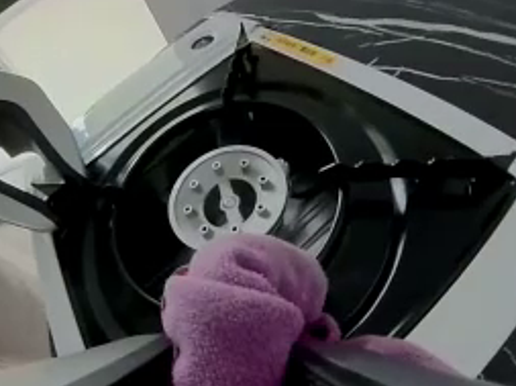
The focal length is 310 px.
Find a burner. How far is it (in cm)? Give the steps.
Pixel: (227, 199)
Edge pixels: (168, 208), (287, 180)
Size in pixels = √((287 − 168)² + (208 − 180)²) = 122 px
True size ≈ 6.9 cm
Distance = focal length × true size / size in pixels = 310 × 6.9 / 122 = 17.5 cm
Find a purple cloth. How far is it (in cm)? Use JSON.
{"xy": [231, 356], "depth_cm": 7.7}
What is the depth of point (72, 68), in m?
1.23
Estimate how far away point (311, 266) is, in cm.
10.8
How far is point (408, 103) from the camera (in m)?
0.16
